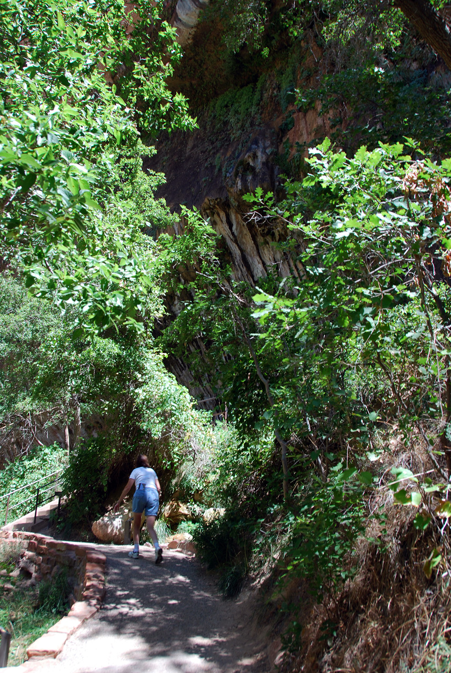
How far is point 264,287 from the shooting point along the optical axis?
4891mm

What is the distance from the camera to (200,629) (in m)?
3.69

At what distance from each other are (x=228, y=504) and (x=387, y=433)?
328cm

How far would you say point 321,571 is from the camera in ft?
8.71

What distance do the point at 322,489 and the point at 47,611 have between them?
12.6ft

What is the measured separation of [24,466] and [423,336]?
14365mm

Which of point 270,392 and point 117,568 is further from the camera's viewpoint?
point 117,568

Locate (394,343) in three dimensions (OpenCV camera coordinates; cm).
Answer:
(109, 5, 269)

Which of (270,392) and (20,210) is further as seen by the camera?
(270,392)

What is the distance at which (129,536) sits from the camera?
7.52m

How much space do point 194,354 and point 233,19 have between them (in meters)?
10.9

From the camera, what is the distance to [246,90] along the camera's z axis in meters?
14.6

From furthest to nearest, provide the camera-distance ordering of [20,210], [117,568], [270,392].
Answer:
[117,568] → [270,392] → [20,210]

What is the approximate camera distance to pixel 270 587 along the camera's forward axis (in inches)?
151

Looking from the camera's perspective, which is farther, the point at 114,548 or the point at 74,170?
the point at 114,548

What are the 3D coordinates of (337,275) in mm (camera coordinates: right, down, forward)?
(663, -361, 2490)

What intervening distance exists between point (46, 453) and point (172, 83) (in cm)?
1495

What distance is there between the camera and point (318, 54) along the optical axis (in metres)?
11.1

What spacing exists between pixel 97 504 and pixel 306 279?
317 inches

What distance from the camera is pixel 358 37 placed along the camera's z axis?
8.13 metres

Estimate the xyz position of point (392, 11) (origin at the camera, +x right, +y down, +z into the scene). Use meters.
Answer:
(2.74, -5.34, 6.89)

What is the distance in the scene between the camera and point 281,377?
4.46 metres

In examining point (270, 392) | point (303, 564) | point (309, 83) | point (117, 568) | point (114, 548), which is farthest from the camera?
point (309, 83)
